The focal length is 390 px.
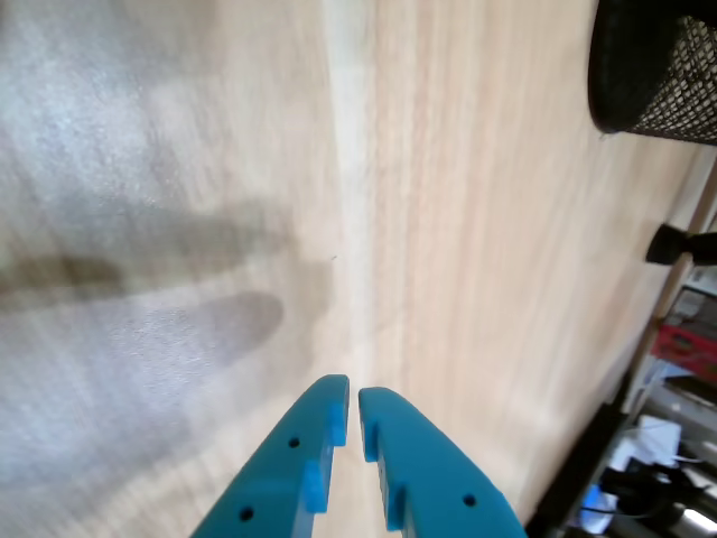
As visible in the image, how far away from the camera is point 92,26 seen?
85 millimetres

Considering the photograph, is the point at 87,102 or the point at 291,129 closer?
the point at 87,102

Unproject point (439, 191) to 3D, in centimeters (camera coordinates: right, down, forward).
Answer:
(5.3, -4.8, 18.2)

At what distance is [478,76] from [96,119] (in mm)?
152

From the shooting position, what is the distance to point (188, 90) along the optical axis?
101 mm

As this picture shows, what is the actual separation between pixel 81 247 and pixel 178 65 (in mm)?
52

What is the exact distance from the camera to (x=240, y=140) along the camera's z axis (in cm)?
11.4

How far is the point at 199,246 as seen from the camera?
119 mm

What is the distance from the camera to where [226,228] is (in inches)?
4.81

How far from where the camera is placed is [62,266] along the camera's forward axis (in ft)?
0.324

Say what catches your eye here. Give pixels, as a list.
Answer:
- pen holder [655,67]

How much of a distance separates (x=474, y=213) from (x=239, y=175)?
137 millimetres

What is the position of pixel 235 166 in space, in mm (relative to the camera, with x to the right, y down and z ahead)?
(-27, -38, 116)

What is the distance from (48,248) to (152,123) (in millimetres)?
40

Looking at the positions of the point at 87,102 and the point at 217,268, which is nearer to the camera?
the point at 87,102

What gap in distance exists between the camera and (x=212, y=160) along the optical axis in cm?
11.2

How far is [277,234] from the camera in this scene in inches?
5.30

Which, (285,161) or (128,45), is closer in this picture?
(128,45)
